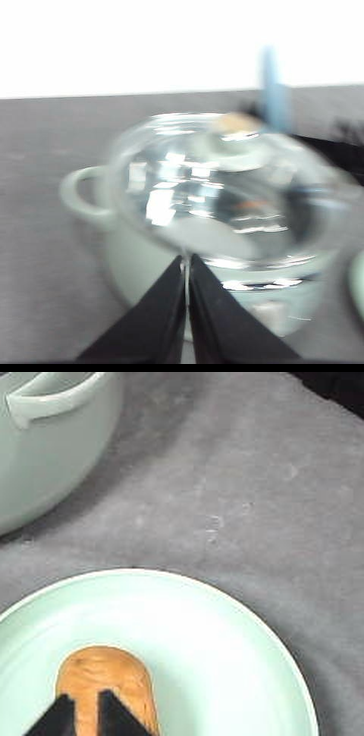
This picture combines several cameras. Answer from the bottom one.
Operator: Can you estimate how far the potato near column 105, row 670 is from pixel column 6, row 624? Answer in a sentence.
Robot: distance from pixel column 6, row 624 to the potato near column 105, row 670 is roughly 0.086 metres
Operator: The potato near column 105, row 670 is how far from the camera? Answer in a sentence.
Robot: The estimated depth of the potato near column 105, row 670 from the camera is 0.341 metres.
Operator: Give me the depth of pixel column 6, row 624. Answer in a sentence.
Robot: Relative to the camera, pixel column 6, row 624 sits at a depth of 0.396 metres.
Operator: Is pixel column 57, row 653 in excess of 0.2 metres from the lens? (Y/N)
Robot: Y
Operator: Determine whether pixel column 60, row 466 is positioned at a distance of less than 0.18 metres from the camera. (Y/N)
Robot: N
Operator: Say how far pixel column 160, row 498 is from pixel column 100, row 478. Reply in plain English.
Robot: Straight-line distance, pixel column 160, row 498 to pixel column 100, row 478: 0.048 metres.
